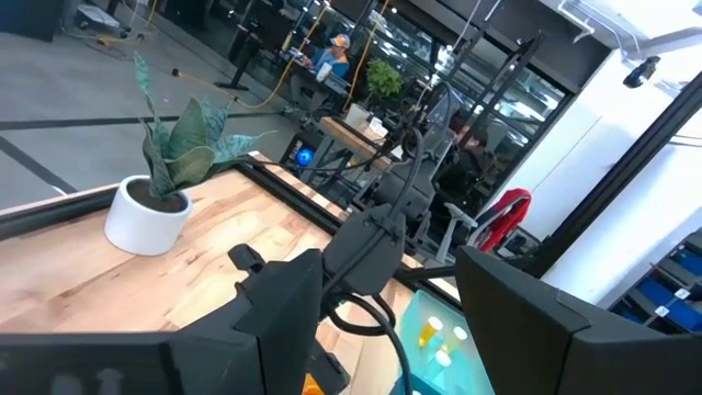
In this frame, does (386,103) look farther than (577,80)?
No

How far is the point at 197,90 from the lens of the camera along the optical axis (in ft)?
12.457

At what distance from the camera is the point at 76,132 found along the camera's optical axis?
2.094 meters

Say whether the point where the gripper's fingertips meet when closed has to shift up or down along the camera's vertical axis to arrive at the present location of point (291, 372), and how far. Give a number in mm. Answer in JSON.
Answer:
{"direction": "down", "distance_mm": 17}

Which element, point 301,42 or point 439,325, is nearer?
point 439,325

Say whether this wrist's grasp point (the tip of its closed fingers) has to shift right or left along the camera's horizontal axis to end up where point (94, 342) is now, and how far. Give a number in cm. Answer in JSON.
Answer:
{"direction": "left", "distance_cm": 3.6}

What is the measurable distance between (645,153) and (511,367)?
0.861 meters

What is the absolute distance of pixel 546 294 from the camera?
72 mm

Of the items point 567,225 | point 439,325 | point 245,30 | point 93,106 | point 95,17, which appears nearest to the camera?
point 439,325

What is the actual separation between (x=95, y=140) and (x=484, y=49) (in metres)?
4.015

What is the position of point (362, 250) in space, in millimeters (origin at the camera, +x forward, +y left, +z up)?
(297, -7, -41)

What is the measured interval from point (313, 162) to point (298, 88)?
222.4cm

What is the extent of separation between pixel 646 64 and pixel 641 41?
0.259 metres

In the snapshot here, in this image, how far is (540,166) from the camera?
4190 mm

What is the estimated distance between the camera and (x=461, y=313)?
0.888 meters

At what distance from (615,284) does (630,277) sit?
0.513 feet

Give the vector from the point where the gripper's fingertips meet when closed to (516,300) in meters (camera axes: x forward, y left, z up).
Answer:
(-0.038, -0.023, -0.001)

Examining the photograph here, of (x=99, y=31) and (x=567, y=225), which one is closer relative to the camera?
(x=567, y=225)

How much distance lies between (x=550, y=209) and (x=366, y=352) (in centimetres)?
429.5

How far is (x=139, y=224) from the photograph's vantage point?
0.474m

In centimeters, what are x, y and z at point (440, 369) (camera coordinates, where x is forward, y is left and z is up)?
(59.9, -14.5, -28.5)

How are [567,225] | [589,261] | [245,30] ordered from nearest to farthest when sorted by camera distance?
[567,225]
[589,261]
[245,30]

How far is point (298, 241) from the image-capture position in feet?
2.547

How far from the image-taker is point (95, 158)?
1.994m

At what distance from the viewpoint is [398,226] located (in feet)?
1.024

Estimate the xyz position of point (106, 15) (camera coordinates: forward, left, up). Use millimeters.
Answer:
(3538, 2496, 1864)

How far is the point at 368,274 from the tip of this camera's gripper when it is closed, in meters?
0.192
